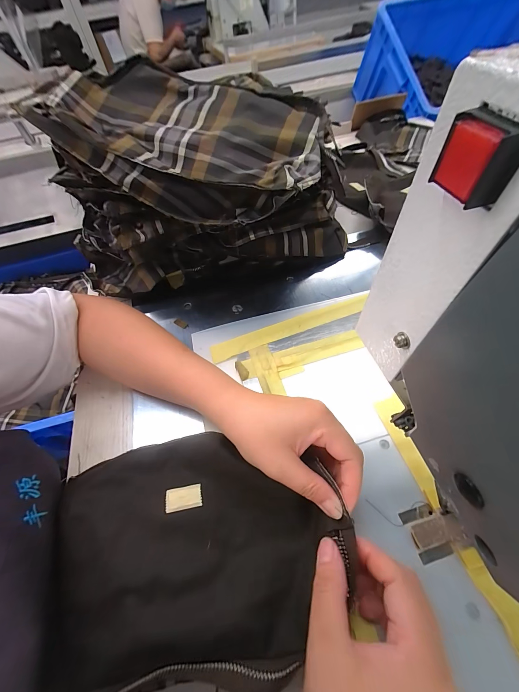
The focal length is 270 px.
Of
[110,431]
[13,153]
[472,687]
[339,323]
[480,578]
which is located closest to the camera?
[472,687]

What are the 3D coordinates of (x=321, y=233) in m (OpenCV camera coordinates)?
(0.087, -0.159, 0.380)

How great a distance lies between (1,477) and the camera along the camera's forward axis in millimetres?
194

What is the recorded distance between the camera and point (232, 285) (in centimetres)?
40.5

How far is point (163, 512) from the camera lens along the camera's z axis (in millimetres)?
228

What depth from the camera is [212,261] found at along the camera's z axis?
41.4 cm

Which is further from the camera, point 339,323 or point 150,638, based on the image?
point 339,323

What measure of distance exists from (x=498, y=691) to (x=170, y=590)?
21.8 cm

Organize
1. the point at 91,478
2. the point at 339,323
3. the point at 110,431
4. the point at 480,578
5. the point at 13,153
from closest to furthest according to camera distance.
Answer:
the point at 480,578
the point at 91,478
the point at 110,431
the point at 339,323
the point at 13,153

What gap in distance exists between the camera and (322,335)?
12.68 inches

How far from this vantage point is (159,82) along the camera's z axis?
0.968 ft

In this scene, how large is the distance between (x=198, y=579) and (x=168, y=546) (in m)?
0.033

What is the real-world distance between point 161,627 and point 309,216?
1.426 feet

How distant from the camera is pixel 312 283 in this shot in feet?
1.242

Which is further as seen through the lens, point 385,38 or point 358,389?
point 385,38

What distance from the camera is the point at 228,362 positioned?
309 millimetres

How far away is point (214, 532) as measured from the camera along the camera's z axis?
0.724 ft

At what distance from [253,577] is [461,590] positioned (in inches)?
5.93

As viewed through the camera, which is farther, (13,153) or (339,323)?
(13,153)

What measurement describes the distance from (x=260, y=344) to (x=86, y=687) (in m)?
0.295

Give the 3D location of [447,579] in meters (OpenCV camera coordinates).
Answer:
(0.139, 0.172, 0.200)

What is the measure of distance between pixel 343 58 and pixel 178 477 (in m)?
1.300

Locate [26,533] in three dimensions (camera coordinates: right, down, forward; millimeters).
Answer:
(-167, 134, 189)
